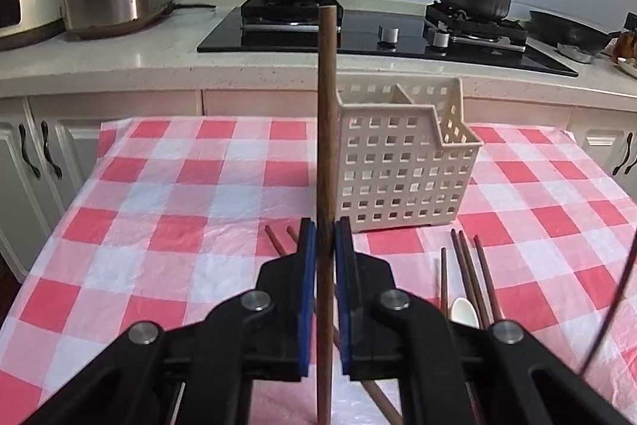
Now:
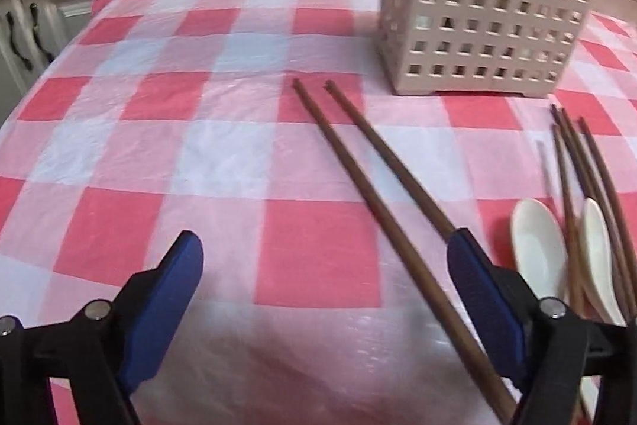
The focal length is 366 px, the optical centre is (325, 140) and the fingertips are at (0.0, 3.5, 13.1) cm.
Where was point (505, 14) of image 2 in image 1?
[405, 178]
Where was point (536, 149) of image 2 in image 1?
[433, 264]
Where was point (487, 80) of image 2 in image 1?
[398, 219]
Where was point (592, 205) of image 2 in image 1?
[460, 301]
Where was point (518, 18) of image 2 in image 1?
[416, 179]
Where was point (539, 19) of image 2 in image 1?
[432, 176]
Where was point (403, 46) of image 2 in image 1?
[336, 205]
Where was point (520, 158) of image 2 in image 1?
[419, 272]
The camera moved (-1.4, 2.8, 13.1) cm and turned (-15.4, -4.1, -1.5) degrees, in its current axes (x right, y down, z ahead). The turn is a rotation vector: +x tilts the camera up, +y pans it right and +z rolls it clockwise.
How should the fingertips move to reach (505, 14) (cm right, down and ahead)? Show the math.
In image 1: (405, 178)
Lens distortion: too large to triangulate
Depth by eye ≈ 20.6 cm
Right of the camera ≈ 11.6 cm
Down from the camera ≈ -8.1 cm
Offset = (right, down, depth) − fingertips = (11.6, -8.1, 20.6) − (0.0, 3.5, 13.1) = (11.6, -11.6, 7.5) cm
If I closed now, would that point be between the fingertips? no
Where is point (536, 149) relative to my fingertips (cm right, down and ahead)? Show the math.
In image 1: (433, 264)
Lens distortion: too large to triangulate
Depth by eye ≈ 22.0 cm
Right of the camera ≈ 14.4 cm
Down from the camera ≈ 0.6 cm
Offset = (right, down, depth) − fingertips = (14.4, 0.6, 22.0) − (0.0, 3.5, 13.1) = (14.4, -2.9, 8.9) cm
If I closed now, would that point be between the fingertips? no
